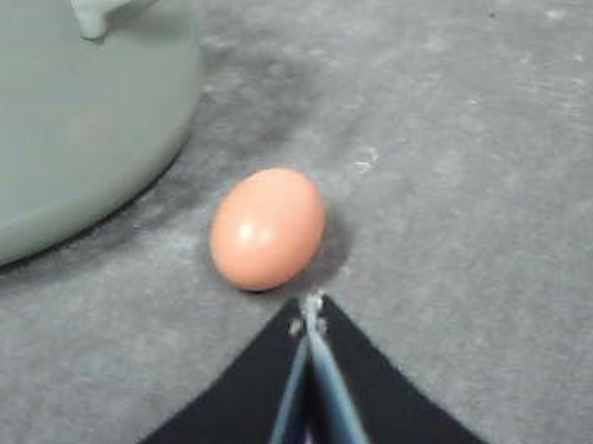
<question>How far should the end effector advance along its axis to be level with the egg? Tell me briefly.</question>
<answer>Looking down the gripper's axis, the fingertips are behind the egg by 5.9 inches.</answer>
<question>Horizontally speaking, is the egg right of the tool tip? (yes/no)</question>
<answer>No.</answer>
